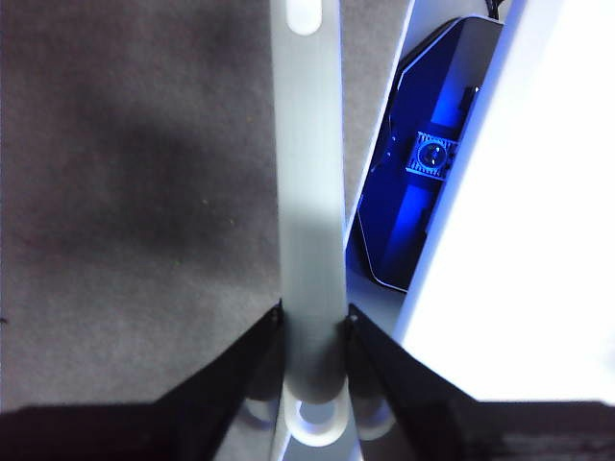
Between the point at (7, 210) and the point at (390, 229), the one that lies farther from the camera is the point at (390, 229).
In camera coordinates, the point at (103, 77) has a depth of 0.201m.
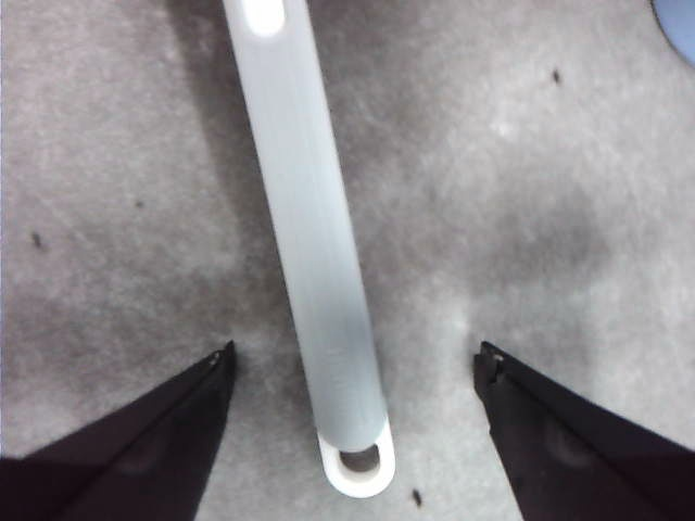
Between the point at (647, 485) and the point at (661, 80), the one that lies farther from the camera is the point at (661, 80).
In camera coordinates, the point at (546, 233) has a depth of 0.137m.
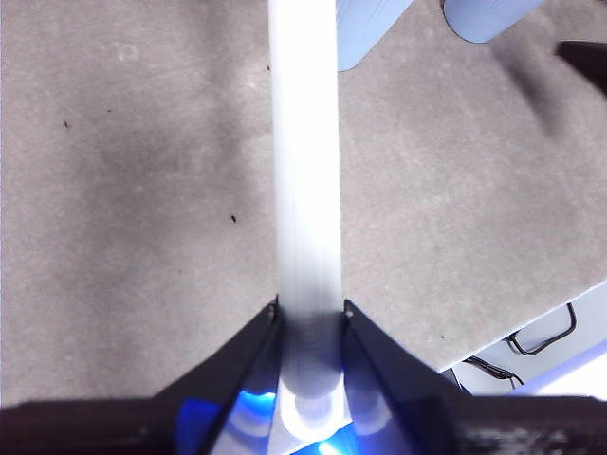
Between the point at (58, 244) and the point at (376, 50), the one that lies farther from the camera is the point at (376, 50).
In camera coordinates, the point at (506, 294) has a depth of 0.335m.
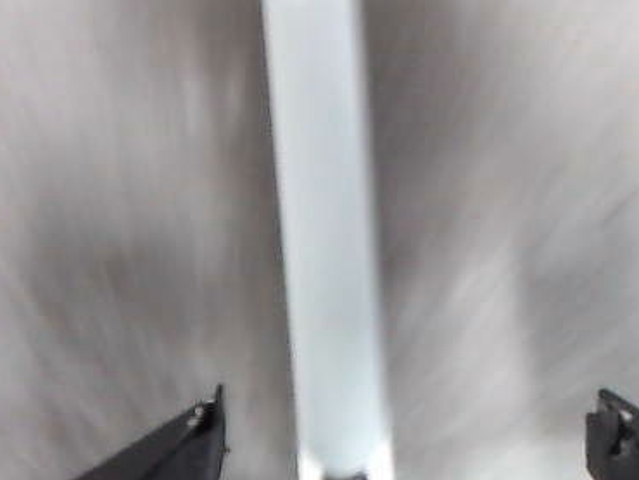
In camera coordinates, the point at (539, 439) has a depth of 0.172m.
